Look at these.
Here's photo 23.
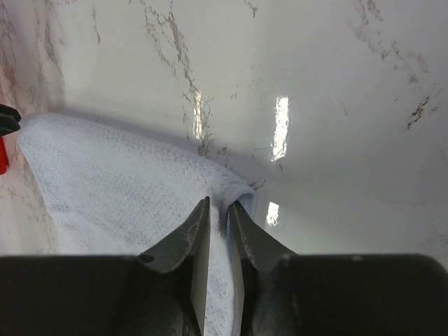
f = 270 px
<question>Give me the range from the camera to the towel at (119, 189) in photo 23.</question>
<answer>8.8 in</answer>
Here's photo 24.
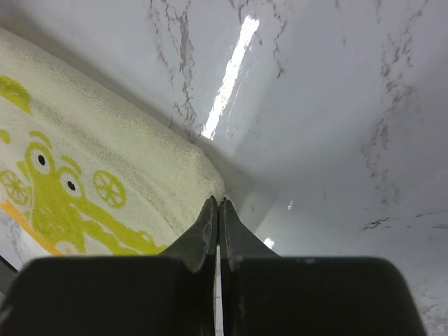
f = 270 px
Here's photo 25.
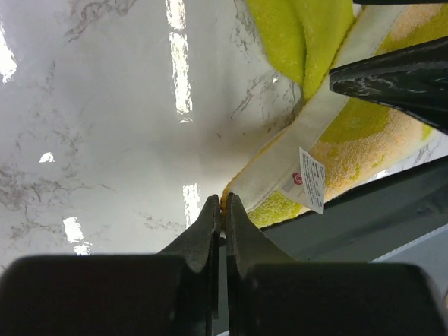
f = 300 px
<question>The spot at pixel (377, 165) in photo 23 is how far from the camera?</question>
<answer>4.7 in</answer>
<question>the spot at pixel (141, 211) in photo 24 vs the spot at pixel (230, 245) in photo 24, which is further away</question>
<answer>the spot at pixel (141, 211) in photo 24</answer>
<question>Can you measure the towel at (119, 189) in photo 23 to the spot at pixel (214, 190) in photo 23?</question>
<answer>3.9 in</answer>
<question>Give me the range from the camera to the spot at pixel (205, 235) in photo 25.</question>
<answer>3.7 in</answer>
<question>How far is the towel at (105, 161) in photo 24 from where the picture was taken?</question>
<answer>7.7 in</answer>
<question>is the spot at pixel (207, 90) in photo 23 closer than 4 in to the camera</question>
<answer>no</answer>
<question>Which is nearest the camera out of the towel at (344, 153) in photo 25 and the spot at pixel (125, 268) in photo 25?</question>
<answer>the spot at pixel (125, 268) in photo 25</answer>
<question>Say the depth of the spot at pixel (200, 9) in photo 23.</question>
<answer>5.8 in</answer>
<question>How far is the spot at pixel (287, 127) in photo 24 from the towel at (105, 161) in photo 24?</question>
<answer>5.2 in</answer>
